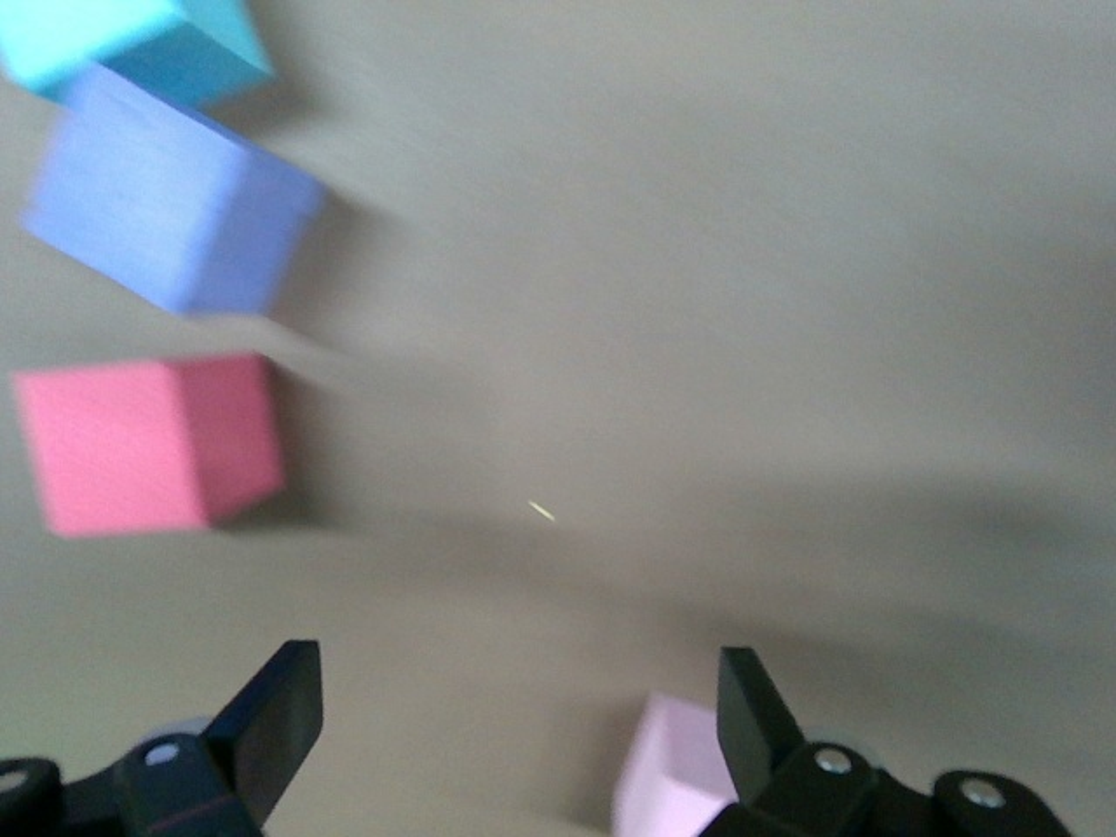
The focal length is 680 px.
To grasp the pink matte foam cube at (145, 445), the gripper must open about 0.06 m.
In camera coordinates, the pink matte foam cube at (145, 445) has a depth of 0.24 m.
